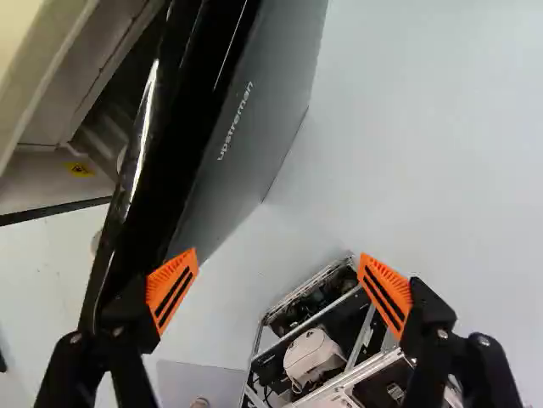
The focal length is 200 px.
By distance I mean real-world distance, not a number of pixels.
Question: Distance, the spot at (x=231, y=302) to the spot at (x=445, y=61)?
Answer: About 143 cm.

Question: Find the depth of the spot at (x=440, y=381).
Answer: About 8 cm.

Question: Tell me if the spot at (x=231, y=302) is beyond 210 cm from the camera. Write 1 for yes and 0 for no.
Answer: 0

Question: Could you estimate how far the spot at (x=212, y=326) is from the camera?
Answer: About 111 cm.

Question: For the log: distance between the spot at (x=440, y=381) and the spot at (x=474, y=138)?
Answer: About 111 cm.

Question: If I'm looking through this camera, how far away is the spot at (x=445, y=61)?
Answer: About 77 cm.

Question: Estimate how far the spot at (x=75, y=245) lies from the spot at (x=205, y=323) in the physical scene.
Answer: About 82 cm.

